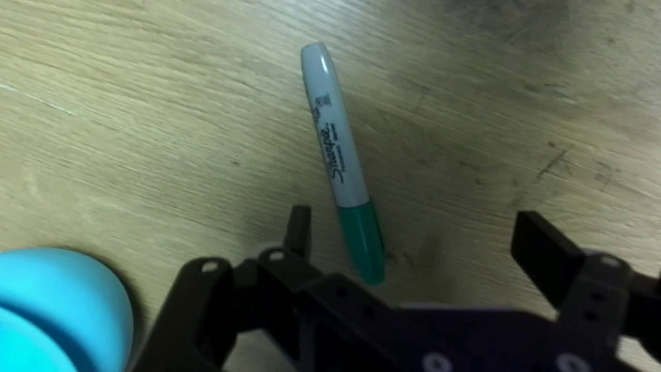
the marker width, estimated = 1.9 centimetres
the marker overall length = 14.1 centimetres
